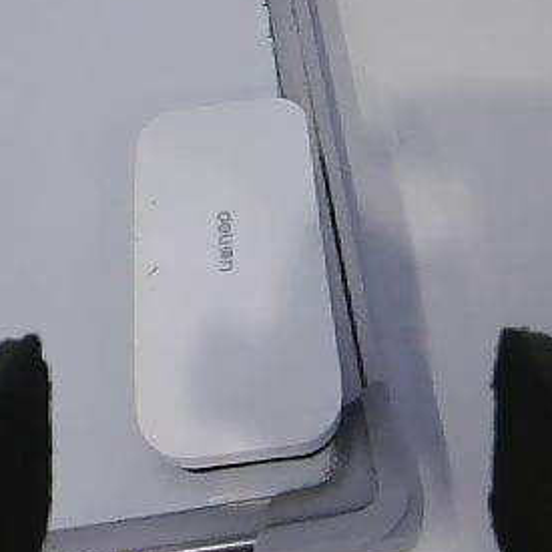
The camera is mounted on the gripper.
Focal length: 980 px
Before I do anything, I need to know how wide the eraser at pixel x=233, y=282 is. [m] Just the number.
0.057
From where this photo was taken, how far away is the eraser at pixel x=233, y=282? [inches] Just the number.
11.5
